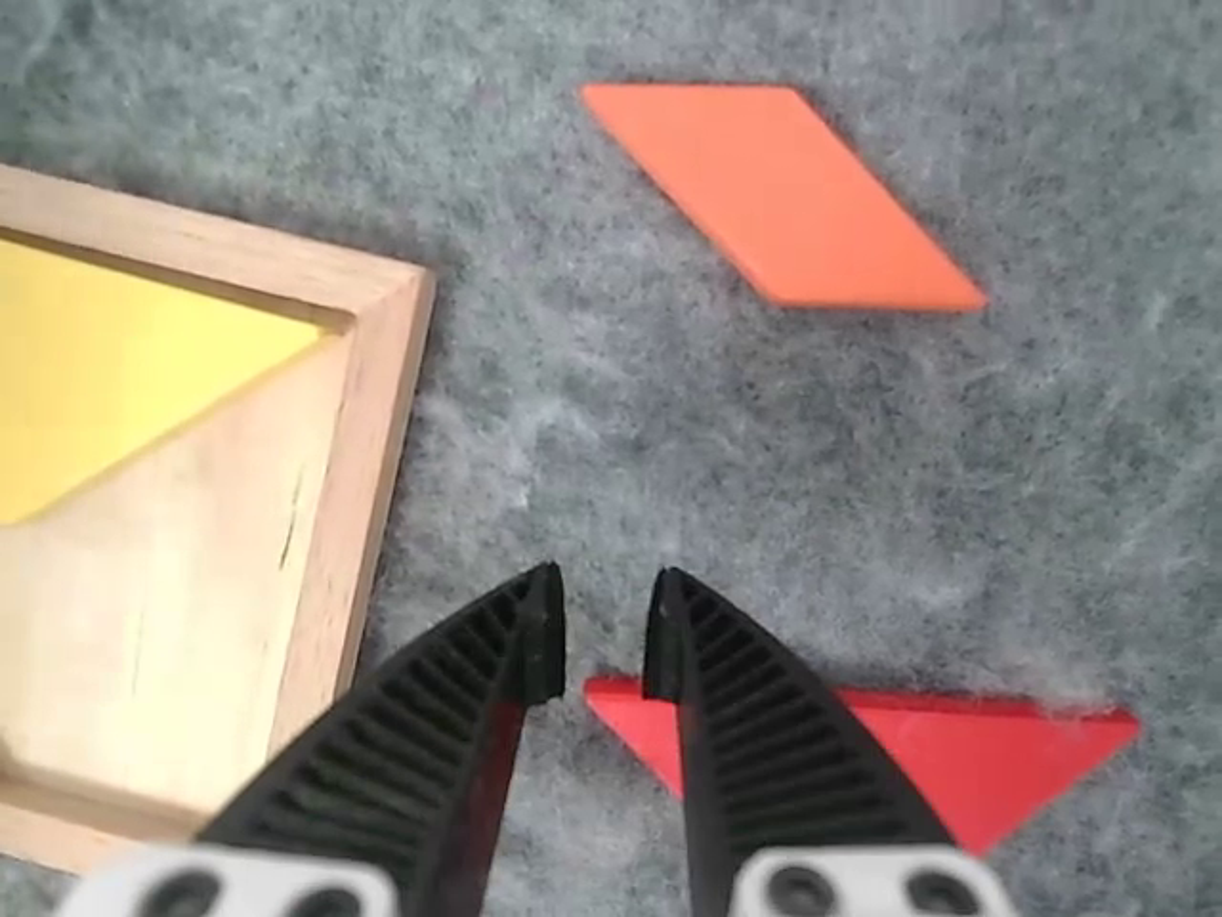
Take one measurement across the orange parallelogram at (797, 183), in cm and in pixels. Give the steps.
Physical size ≈ 2.6 cm
Edge pixels: (722, 254), (843, 140)
Apparent size = √((843 − 722)² + (254 − 140)²) = 166 px
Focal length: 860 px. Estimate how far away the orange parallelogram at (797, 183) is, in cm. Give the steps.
Depth = focal length × physical size ÷ apparent size = 860 × 2.6 ÷ 166 = 13.5 cm
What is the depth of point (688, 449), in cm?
15.5
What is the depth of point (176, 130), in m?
0.156
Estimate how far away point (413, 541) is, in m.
0.159
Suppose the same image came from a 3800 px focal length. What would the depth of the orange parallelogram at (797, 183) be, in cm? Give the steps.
Depth = focal length × physical size ÷ apparent size = 3800 × 2.6 ÷ 166 = 59.5 cm
